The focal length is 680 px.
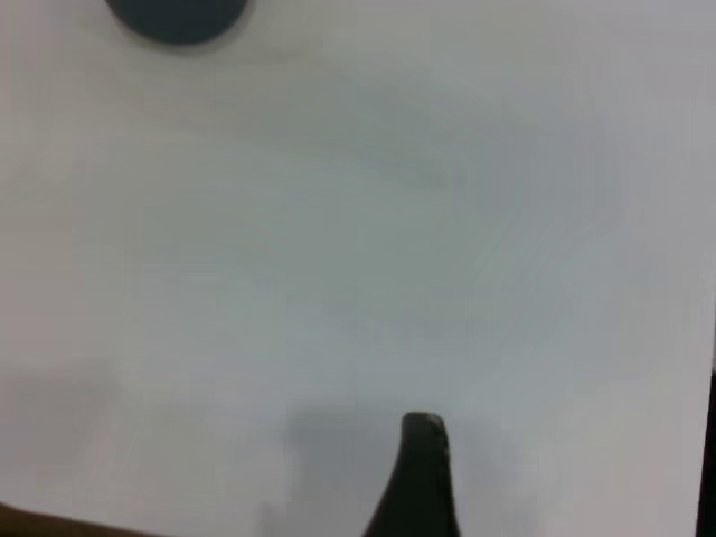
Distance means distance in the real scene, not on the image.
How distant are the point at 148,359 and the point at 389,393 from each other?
0.464 feet

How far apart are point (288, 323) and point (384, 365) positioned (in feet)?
0.207

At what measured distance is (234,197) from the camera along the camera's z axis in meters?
0.417

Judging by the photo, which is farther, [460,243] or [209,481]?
[460,243]

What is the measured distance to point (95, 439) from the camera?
0.377 metres

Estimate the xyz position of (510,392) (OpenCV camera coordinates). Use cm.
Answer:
(9.7, 7.2, 41.8)

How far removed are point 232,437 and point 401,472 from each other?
0.994 ft

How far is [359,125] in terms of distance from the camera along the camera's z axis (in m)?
0.438

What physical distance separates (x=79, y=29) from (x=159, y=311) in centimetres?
18.4

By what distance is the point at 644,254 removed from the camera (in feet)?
1.473

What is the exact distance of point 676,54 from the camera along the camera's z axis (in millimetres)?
483

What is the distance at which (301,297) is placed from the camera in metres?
0.410

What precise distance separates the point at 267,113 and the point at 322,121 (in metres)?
0.035

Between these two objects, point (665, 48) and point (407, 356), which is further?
point (665, 48)

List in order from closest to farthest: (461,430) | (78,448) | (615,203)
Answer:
(78,448) → (461,430) → (615,203)

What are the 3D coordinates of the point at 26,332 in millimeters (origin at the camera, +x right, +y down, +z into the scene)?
(-182, 33, 383)

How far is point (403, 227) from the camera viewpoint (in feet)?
1.406

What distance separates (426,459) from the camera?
105 mm

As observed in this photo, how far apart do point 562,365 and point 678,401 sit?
79mm

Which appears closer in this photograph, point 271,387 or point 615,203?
point 271,387

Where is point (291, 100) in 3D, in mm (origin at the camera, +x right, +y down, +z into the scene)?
(-39, -111, 435)

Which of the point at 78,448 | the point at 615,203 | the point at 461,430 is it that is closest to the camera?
the point at 78,448

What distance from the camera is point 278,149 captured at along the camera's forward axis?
0.427m
